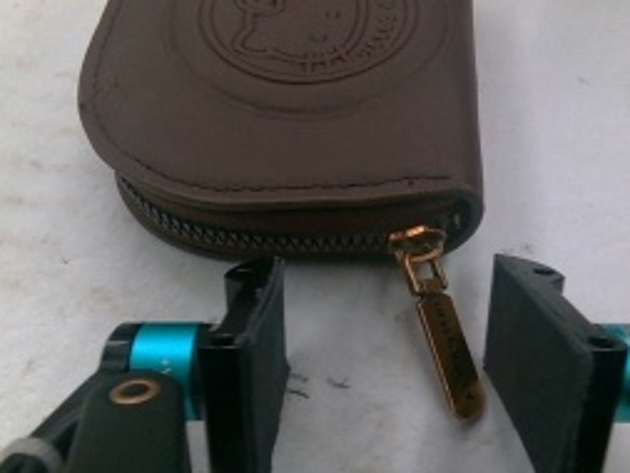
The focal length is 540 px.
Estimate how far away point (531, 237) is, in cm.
12.5
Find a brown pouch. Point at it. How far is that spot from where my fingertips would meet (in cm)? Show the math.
Where the fingertips would meet: pixel (387, 332), depth ~ 11.4 cm
Brown pouch: pixel (280, 108), depth ~ 10.7 cm
Forward = object depth - fingertip depth = 10.7 - 11.4 = -0.7 cm
Right of the fingertips ~ -2.2 cm
Down from the fingertips ~ -4.5 cm
Total distance = sqrt(forward**2 + right**2 + down**2) = sqrt((-0.7)**2 + (-2.2)**2 + (-4.5)**2) = 5.1 cm
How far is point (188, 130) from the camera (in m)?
0.105
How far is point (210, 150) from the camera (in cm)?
10.3
